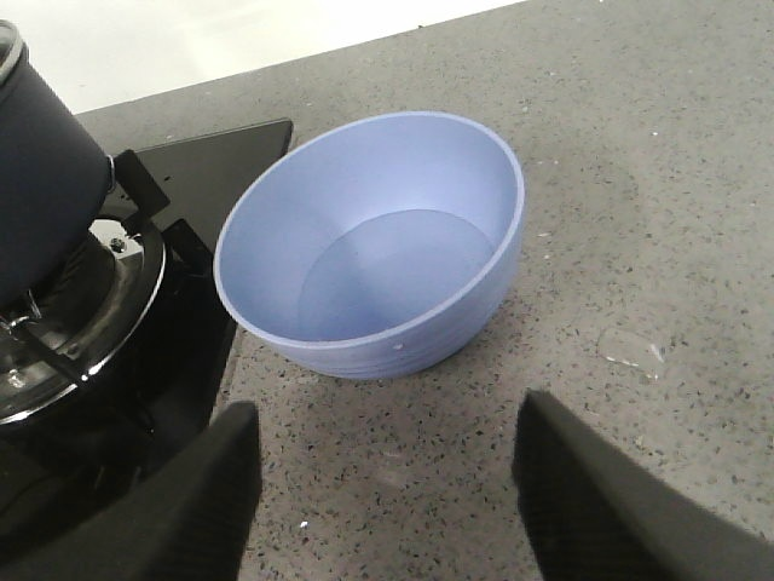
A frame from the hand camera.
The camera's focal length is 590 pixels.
The light blue ribbed bowl seen at (x=367, y=254), left or right of the fingertips, and how much? Measure in metres. Positive means right.
-0.011
What's the distance from my viewpoint to the light blue ribbed bowl seen at (x=367, y=254)? Measure in metres.
0.340
